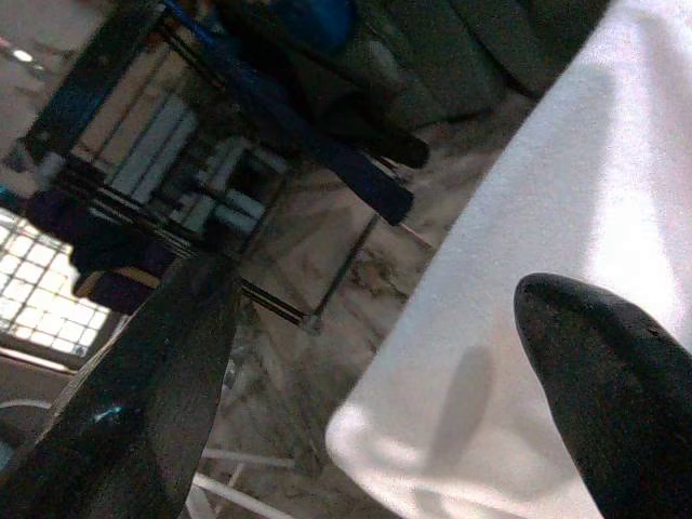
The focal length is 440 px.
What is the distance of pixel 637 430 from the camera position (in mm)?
63

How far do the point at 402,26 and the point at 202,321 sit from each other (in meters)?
1.135

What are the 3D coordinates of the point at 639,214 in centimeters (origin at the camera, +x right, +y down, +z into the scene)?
(9.3, -1.3, 13.7)

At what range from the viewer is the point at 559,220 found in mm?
140

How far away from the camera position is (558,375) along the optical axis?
8.5 centimetres

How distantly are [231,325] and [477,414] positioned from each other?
98 millimetres

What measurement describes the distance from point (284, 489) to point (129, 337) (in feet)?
3.766

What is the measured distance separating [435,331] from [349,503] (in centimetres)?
95.1

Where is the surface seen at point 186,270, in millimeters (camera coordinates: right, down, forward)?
(-32, 3, 86)

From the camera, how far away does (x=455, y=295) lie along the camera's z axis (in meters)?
0.149

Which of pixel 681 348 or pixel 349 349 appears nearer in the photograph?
pixel 681 348

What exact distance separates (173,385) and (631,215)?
0.141 m

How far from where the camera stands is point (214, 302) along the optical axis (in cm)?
8.1

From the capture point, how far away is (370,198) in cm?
78.4

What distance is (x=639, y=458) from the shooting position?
63mm

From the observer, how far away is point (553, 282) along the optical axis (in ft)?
0.296

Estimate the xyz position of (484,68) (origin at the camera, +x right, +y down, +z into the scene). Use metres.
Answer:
(0.337, -0.459, 1.054)

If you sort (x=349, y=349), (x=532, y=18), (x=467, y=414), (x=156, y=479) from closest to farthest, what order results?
(x=156, y=479) < (x=467, y=414) < (x=532, y=18) < (x=349, y=349)

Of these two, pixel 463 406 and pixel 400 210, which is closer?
pixel 463 406

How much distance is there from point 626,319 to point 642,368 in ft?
0.034

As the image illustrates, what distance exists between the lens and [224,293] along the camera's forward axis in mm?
87

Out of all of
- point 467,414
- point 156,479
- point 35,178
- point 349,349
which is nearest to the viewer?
point 156,479

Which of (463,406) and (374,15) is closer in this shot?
(463,406)
